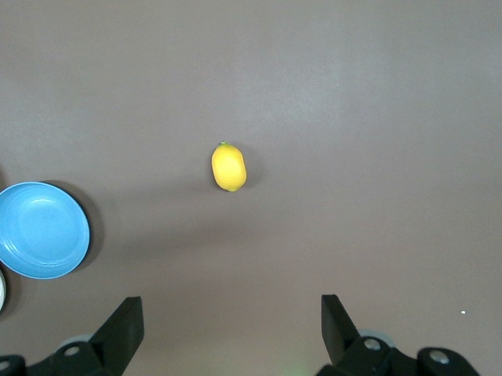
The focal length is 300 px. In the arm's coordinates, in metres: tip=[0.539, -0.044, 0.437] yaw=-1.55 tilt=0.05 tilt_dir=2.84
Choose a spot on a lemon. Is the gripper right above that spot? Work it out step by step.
Lemon: at (227, 160)
Where the gripper would land: (248, 182)
Error right in the image ~ -0.036 m
Error up in the image ~ 0.047 m
Image right, in the arm's axes = (cos(yaw), sin(yaw)) = (cos(-1.55), sin(-1.55)) = (0.021, -1.000)
Image up, in the arm's axes = (-sin(yaw), cos(yaw)) = (1.000, 0.021)
Move = error right * image right + error up * image up = -0.036 * (0.021, -1.000) + 0.047 * (1.000, 0.021) = (0.046, 0.037) m
Target = tip + move = (0.539, -0.044) + (0.046, 0.037) = (0.585, -0.007) m
Length of the move = sqrt(0.046**2 + 0.037**2) = 0.059 m
Lined up (within 0.02 m)? 0.059 >= 0.02, so no
